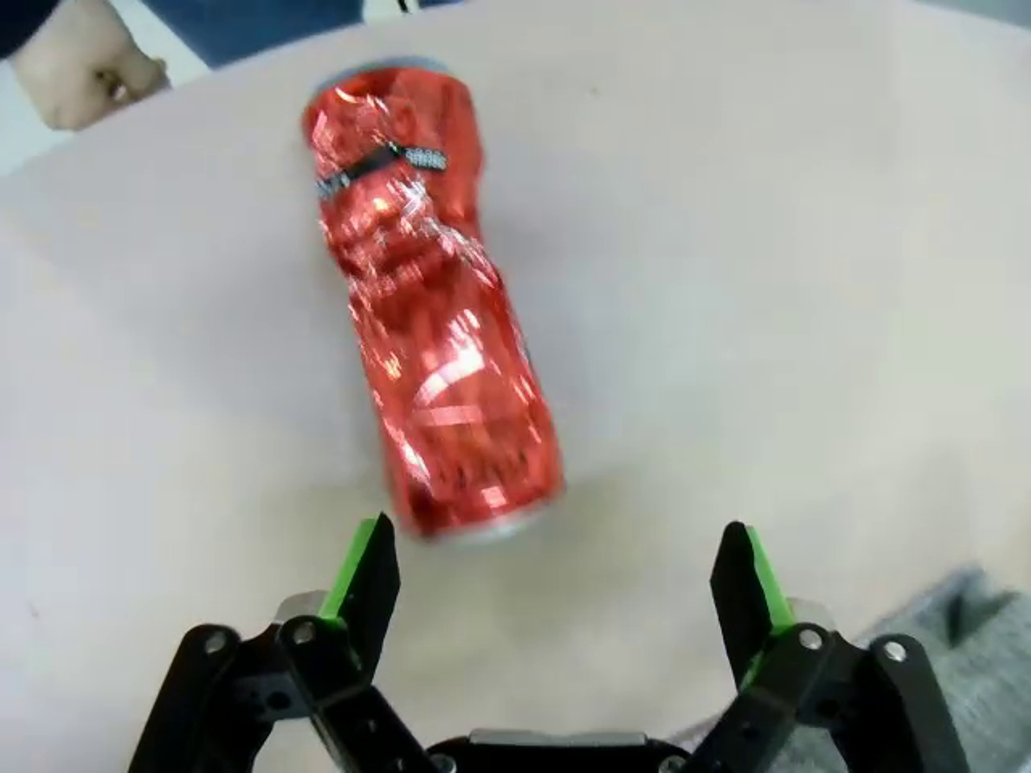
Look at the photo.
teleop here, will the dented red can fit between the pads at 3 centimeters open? No.
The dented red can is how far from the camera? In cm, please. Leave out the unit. 14.4
